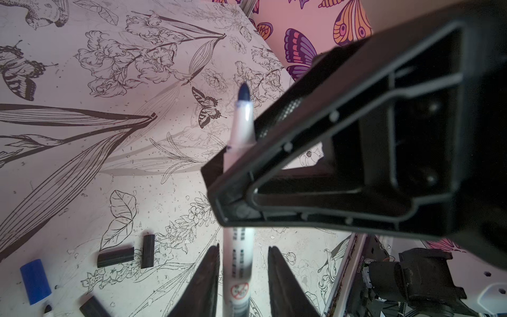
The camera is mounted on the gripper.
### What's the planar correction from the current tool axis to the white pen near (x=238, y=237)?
Just 1 millimetre to the left and 24 millimetres up.

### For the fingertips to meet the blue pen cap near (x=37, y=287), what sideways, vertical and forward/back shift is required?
That's 192 millimetres to the left, 92 millimetres down and 38 millimetres forward.

